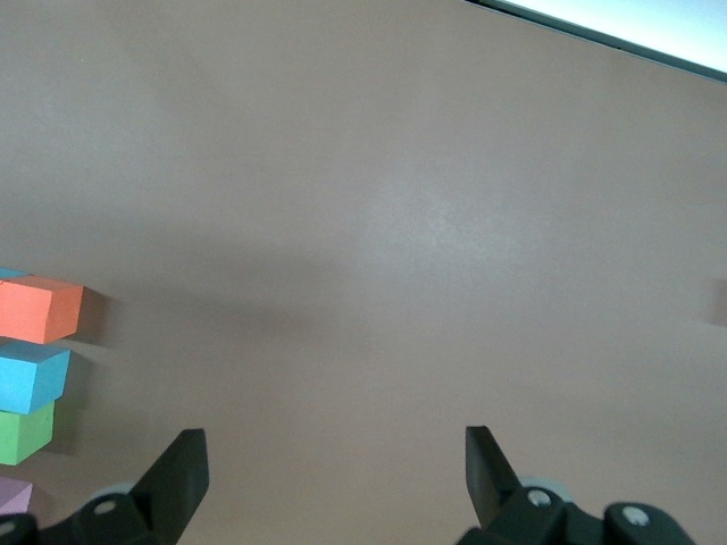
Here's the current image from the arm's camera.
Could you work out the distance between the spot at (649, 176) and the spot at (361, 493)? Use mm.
About 542mm.
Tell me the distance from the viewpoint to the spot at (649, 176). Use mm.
About 547mm.
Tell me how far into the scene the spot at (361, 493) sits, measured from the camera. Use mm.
About 562mm.
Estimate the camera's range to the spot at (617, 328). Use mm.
About 560mm.
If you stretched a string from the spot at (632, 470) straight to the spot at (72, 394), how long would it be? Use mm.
About 724mm.
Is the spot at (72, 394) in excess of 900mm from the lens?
No.
